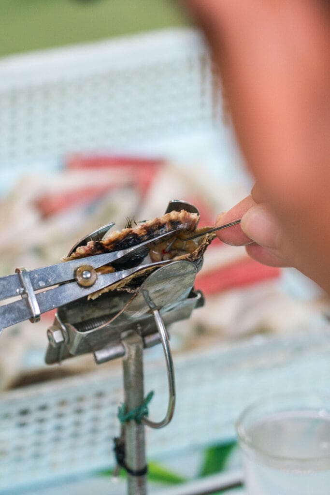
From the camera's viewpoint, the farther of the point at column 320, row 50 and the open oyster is the open oyster.
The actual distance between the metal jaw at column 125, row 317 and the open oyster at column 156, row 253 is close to 36 mm.
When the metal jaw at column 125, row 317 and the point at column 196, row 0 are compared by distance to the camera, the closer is the point at column 196, row 0.
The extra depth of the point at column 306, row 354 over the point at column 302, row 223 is 298 mm.
